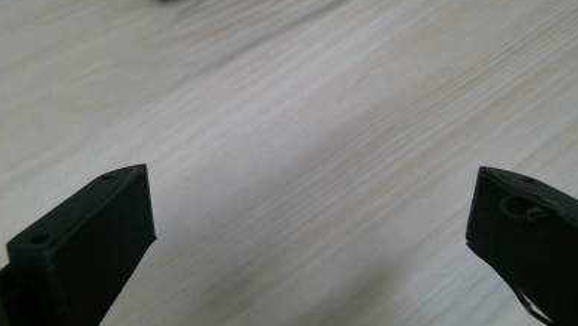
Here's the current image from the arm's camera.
the spot at pixel (x=256, y=175) distance from lens (cm) = 14.1
the spot at pixel (x=331, y=47) distance from lens (cm) = 16.8
the spot at pixel (x=222, y=223) distance from lens (cm) = 13.3
the spot at pixel (x=241, y=162) distance from lens (cm) = 14.4
the spot at pixel (x=231, y=238) distance from lens (cm) = 13.1
